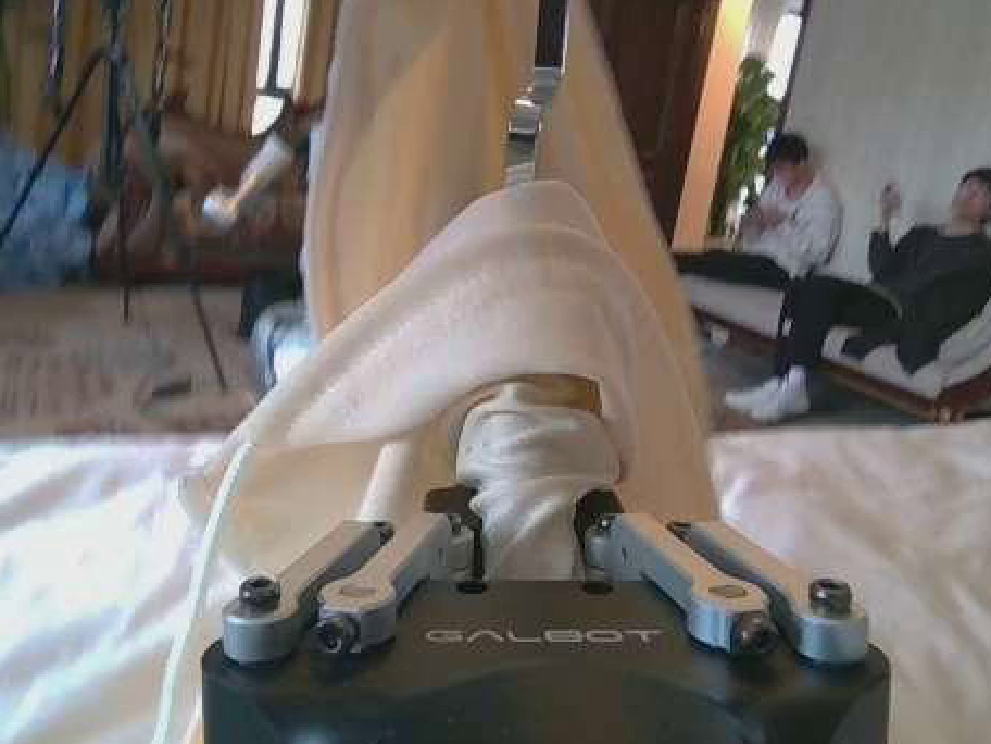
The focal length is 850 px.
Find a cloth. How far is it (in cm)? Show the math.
Pixel: (798, 244)
Endpoints: (775, 261), (823, 176)
Size in pixels = √((823 − 775)² + (261 − 176)²) = 98 px
Physical size ≈ 47.6 cm
Depth = focal length × physical size / size in pixels = 850 × 47.6 / 98 = 412.9 cm
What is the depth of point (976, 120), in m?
3.631
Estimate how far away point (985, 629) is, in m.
0.664
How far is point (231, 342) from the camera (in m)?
3.183
